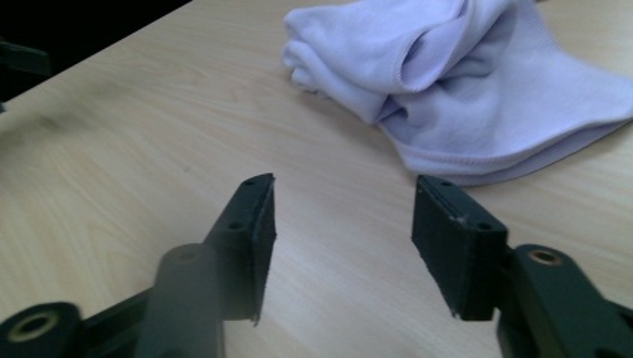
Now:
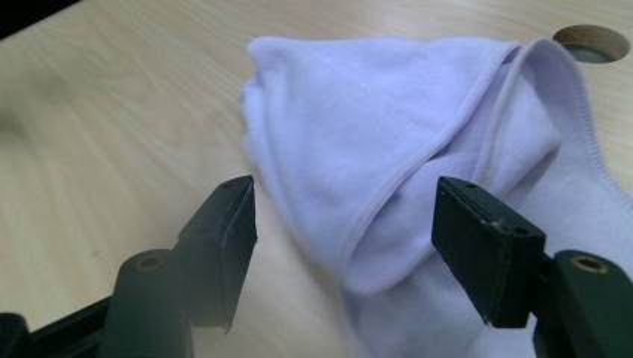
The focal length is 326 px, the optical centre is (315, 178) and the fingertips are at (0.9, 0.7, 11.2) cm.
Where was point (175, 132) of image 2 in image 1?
[229, 94]
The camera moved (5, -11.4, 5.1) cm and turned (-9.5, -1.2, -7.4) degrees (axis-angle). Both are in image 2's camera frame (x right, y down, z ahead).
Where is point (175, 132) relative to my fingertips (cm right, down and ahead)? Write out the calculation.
Match in image 1: (229, 94)
Lens distortion: small
With the camera's turn undone = (229, 94) rotated by (9.5, 1.2, 7.4) degrees = (247, 23)
Disparity in y = 23 - 132 = -109 px
Pixels from centre = 23 - 178 = -155 px
Depth = (focal length * move down - pixels from centre * move ahead) / disparity = (326 * (-11.4) - (-155) * 5.1) / (-109) = (-3716.4 - (-790.5)) / (-109) = -2925.9 / (-109) = 26.8 cm
Right of the camera ≈ -11.7 cm
Down from the camera ≈ -3.9 cm
From the fingertips = (right, down, depth) - fingertips = (-11.7, -3.9, 26.8) - (0.9, 0.7, 11.2) = (-12.6, -4.6, 15.6) cm
Would closing now pinch that exact spot? no
